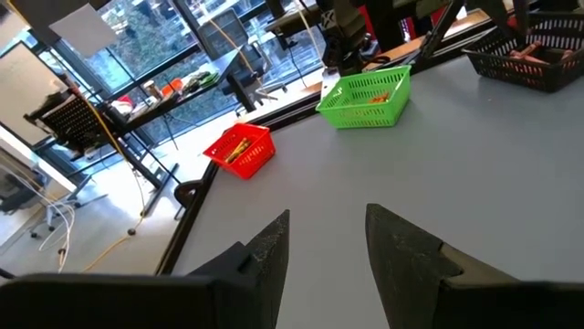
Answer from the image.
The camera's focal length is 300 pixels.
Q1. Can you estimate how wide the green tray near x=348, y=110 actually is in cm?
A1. About 16.1 cm

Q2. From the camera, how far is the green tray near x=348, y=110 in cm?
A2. About 52.6 cm

